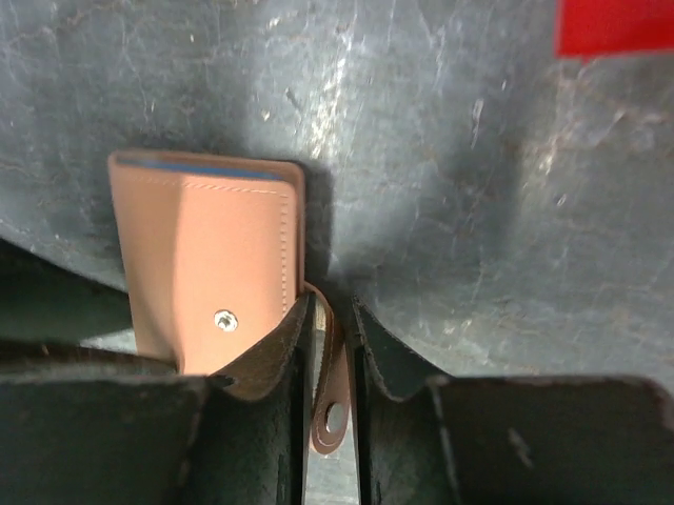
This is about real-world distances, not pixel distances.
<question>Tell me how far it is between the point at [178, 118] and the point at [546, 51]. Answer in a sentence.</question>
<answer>The estimated distance from the point at [546, 51] to the point at [178, 118] is 117 mm.</answer>
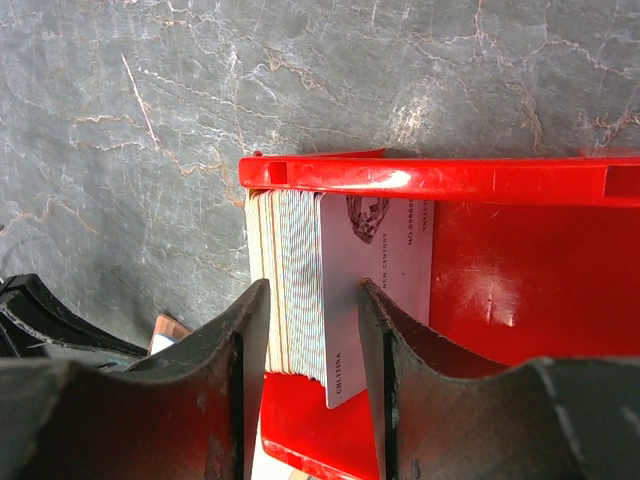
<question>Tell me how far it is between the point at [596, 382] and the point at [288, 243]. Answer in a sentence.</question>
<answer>The estimated distance from the point at [288, 243] to the point at [596, 382] is 115 mm.</answer>
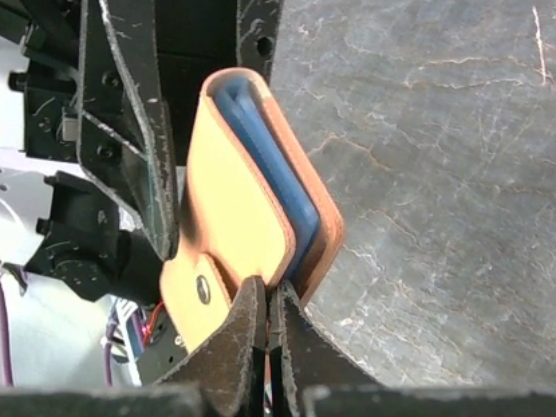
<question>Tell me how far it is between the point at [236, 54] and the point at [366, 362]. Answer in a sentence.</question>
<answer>The estimated distance from the point at [366, 362] to the point at [236, 54] is 229 mm.</answer>
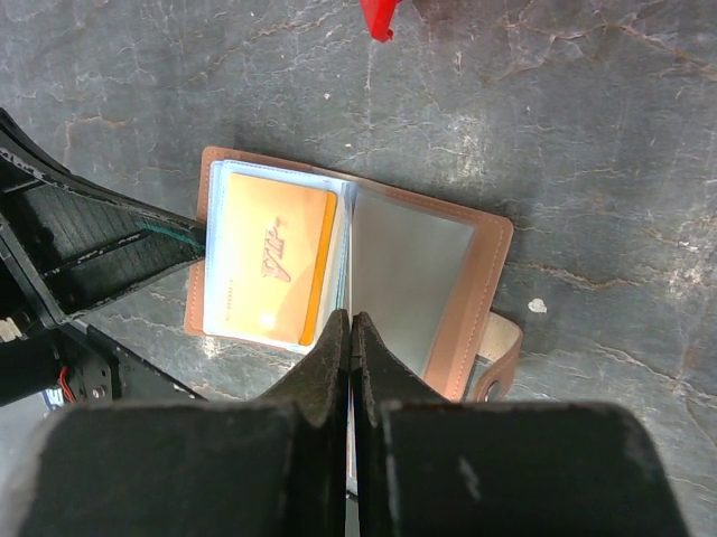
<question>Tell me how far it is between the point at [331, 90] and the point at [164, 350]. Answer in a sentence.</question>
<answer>The estimated distance from the point at [164, 350] to the point at [331, 90] is 239 mm.</answer>
